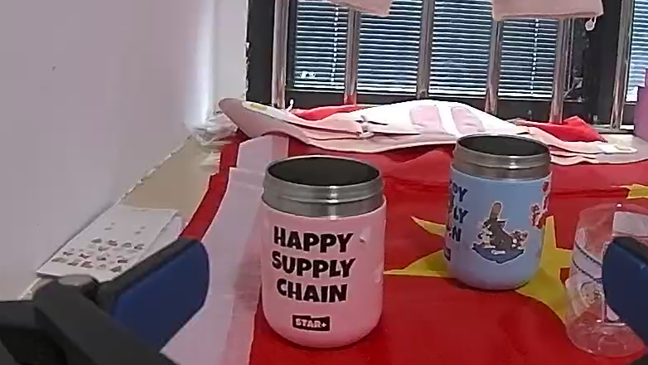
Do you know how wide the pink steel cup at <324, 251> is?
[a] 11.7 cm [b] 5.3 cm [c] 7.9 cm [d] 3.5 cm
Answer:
[c]
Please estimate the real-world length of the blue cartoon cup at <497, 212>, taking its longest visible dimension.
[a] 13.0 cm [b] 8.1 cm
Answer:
[a]
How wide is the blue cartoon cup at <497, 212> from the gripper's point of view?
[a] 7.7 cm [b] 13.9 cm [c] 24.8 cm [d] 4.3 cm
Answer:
[a]
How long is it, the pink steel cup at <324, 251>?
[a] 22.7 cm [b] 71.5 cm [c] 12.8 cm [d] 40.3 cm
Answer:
[c]
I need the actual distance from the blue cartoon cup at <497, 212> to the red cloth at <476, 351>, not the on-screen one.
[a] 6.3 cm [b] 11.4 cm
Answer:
[b]
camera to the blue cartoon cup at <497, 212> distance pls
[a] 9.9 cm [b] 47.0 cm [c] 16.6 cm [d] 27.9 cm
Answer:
[b]
